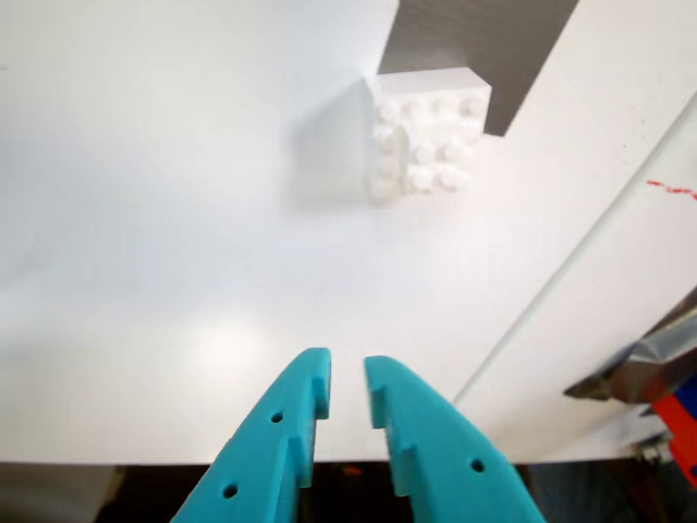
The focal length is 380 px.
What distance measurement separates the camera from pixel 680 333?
0.671ft

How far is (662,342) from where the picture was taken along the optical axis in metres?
0.211
